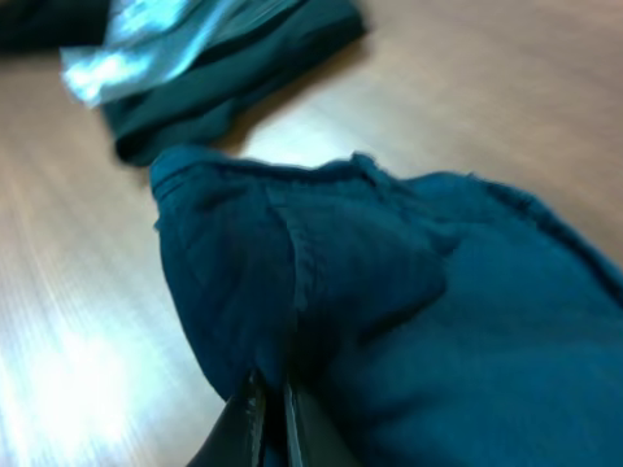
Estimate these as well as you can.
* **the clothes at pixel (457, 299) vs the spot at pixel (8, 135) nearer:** clothes at pixel (457, 299)
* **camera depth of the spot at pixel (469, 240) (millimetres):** 276
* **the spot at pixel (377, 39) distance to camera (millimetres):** 389
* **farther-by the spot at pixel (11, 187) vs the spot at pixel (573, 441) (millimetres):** 207
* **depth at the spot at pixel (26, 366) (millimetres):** 331
